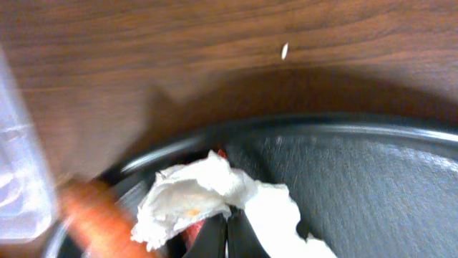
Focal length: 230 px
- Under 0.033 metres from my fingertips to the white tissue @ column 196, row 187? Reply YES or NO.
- YES
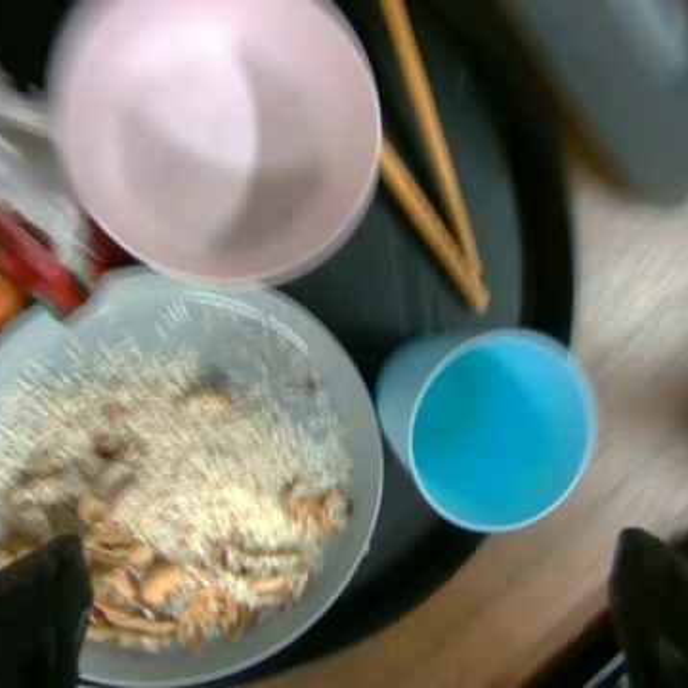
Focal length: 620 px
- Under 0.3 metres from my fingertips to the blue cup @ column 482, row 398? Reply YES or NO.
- YES
